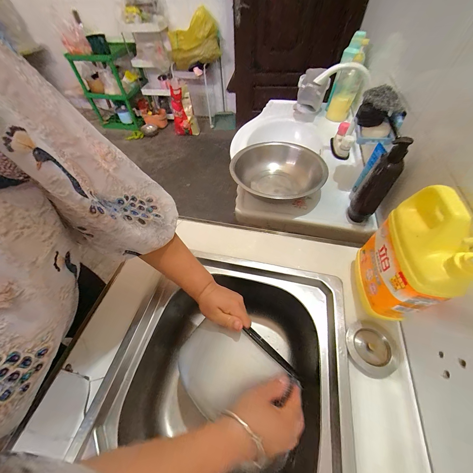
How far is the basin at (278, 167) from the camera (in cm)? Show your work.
Edge pixels: (229, 171), (328, 171)
Actual size ≈ 30.6 cm
Size in the image = 328 - 229 = 99 px
Focal length ≈ 210 px
Depth = focal length × actual size / size in the image = 210 × 30.6 / 99 = 64.9 cm
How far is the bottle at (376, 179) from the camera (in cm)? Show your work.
Edge pixels: (409, 137), (352, 221)
Actual size ≈ 24.2 cm
Size in the image = √((409 - 352)² + (221 - 137)²) = 102 px
Depth = focal length × actual size / size in the image = 210 × 24.2 / 102 = 49.8 cm
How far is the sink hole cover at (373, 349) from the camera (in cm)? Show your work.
Edge pixels: (373, 321), (373, 378)
Actual size ≈ 10.0 cm
Size in the image = 378 - 321 = 57 px
Depth = focal length × actual size / size in the image = 210 × 10.0 / 57 = 36.8 cm
